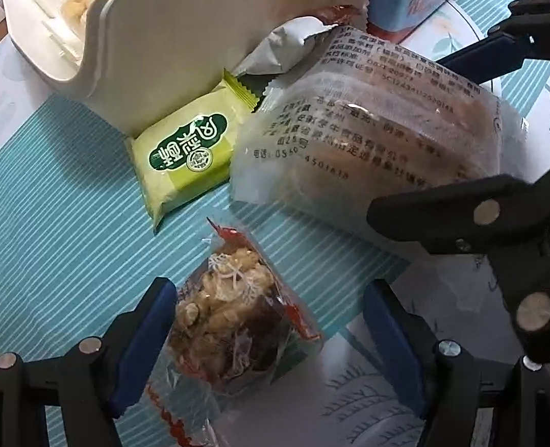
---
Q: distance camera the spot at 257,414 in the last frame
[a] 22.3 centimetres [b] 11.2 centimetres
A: b
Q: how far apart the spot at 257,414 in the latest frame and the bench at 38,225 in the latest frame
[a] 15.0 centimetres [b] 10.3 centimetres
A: a
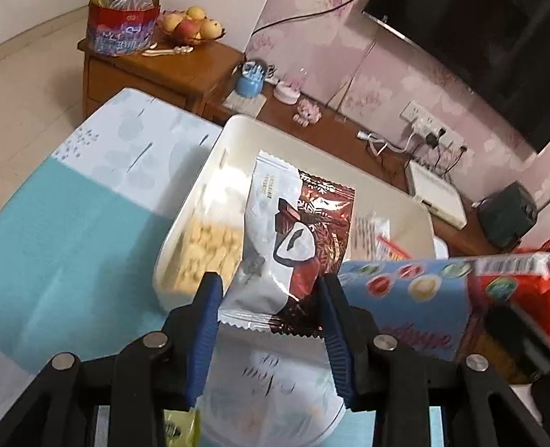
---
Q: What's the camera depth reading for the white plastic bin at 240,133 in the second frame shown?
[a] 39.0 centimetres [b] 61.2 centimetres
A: a
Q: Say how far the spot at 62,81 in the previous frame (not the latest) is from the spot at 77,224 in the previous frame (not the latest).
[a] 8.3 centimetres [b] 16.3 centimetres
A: a
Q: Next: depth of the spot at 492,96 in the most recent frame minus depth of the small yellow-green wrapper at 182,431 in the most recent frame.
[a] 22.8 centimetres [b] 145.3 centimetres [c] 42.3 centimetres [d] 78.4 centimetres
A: d
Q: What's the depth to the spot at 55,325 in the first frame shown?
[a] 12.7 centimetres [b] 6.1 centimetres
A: a
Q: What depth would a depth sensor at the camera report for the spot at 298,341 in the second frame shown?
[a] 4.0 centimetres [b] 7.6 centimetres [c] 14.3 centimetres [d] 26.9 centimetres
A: d
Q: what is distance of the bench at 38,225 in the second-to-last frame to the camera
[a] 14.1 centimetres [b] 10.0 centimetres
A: a
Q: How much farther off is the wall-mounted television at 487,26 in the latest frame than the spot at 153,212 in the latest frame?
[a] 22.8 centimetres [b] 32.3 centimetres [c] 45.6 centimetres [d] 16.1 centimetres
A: c
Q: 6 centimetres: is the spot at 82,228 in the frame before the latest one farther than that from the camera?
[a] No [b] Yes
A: b
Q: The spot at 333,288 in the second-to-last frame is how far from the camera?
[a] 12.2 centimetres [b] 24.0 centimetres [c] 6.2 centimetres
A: a
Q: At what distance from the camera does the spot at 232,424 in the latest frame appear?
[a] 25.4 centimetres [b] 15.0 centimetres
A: a
